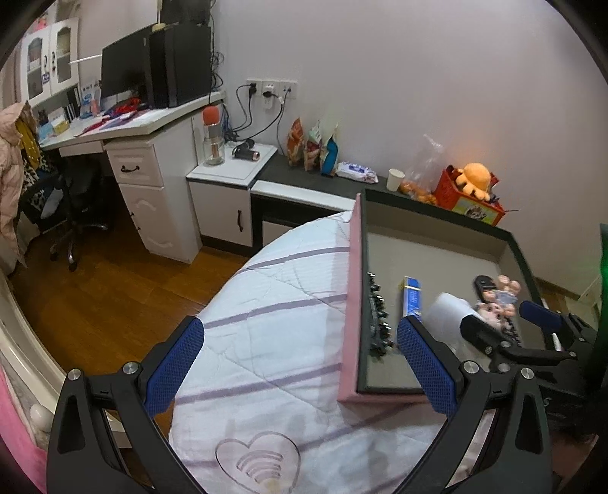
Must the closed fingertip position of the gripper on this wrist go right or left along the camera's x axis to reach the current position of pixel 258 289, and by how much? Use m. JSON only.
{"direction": "left", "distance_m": 0.040}

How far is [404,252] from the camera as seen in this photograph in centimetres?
28.9

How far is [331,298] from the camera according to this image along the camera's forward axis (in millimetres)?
236

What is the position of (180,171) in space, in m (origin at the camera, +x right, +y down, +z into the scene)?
(-0.490, -0.325, 0.849)

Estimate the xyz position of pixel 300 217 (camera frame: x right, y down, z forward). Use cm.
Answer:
(1.0, -13.3, 95.0)

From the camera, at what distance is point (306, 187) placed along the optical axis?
94.7cm

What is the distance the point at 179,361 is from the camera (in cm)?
7.9

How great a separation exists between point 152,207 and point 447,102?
54.27 inches

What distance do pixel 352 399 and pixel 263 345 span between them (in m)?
0.090

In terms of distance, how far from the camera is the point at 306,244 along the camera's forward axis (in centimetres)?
28.6

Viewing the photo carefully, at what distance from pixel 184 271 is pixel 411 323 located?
1186 mm

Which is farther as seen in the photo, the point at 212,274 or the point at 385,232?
the point at 212,274

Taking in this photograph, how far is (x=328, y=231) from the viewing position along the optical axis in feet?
1.000

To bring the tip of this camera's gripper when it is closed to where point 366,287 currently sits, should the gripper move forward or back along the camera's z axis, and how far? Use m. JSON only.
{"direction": "forward", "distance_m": 0.054}

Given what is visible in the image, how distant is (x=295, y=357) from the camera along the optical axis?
19.0 centimetres

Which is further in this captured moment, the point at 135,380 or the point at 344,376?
the point at 344,376

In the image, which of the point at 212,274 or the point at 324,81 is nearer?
the point at 324,81

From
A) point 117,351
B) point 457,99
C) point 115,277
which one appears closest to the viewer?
point 457,99

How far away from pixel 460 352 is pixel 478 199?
0.917 meters

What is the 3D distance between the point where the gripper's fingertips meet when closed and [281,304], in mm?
98

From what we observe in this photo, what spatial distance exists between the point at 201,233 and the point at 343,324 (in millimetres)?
1088

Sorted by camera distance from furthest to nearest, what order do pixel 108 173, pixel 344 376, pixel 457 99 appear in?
1. pixel 108 173
2. pixel 457 99
3. pixel 344 376

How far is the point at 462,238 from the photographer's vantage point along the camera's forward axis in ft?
0.976

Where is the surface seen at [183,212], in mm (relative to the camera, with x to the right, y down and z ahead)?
(-519, -168, 962)

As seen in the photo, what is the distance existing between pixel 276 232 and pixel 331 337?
33.05 inches

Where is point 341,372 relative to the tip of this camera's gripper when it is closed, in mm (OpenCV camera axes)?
(38, 72, 52)

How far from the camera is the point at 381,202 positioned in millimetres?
288
